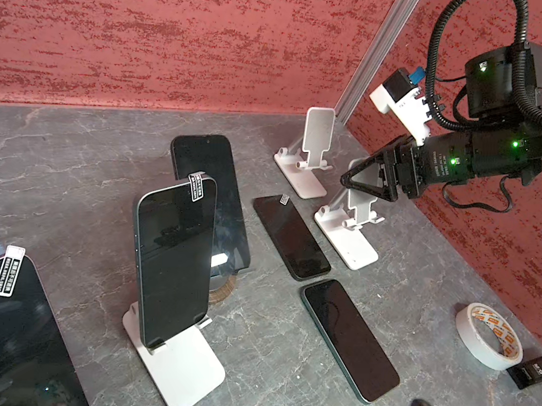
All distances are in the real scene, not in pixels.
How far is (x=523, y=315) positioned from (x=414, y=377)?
0.379 metres

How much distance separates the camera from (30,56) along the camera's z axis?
0.476m

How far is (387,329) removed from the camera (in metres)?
0.482

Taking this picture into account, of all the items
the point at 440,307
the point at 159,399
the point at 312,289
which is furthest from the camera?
the point at 440,307

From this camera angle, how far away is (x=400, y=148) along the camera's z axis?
0.437m

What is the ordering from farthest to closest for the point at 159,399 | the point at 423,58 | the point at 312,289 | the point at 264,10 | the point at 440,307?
the point at 423,58
the point at 264,10
the point at 440,307
the point at 312,289
the point at 159,399

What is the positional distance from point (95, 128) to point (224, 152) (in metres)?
0.265

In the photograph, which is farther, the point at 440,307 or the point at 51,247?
the point at 440,307

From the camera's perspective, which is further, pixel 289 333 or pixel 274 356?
pixel 289 333

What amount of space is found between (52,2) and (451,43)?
724 millimetres

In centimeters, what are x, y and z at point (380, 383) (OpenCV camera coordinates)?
(13.0, 20.5, 40.9)

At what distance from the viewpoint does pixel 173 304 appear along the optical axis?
0.288 metres

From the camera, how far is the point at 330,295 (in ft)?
1.538

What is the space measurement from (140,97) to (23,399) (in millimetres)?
517

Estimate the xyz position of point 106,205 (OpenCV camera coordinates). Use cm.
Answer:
(-21.7, 0.4, 42.6)

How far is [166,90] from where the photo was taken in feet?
2.082

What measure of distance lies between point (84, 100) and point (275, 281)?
428mm

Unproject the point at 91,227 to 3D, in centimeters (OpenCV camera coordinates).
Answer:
(-22.2, 2.9, 39.5)

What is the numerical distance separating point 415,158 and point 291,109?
46.4cm

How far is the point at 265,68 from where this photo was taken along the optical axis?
0.724 m

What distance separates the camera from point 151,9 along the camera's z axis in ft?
1.721

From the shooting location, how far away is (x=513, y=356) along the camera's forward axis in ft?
1.724

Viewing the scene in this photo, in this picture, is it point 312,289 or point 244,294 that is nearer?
point 244,294
